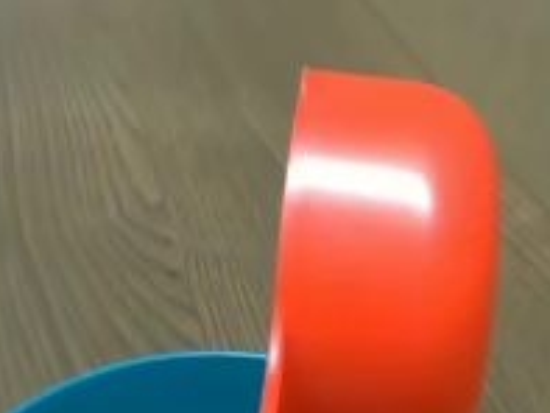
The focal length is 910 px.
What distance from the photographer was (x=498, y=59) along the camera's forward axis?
67.3cm

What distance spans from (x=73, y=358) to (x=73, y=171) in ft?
0.551

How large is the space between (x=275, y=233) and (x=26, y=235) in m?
0.141

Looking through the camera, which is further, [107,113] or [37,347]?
[107,113]

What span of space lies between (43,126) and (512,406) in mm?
345

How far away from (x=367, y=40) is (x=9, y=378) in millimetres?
512

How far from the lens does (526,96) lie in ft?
2.088

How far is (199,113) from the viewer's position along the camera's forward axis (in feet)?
2.129

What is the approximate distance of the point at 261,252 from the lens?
1.690ft

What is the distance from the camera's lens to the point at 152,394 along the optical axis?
277 mm

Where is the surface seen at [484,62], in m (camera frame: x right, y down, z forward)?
(0.156, -0.105, 0.690)

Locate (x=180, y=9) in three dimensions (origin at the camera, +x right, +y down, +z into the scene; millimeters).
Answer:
(-82, -168, 807)

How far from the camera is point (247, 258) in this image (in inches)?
20.08

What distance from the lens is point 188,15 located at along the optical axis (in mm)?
803

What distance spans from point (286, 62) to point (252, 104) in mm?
89

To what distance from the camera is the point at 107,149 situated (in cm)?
58.6

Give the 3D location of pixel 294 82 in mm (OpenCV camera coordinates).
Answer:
(15, -95, 724)

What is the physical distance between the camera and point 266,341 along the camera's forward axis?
451 mm

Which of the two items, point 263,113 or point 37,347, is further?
point 263,113
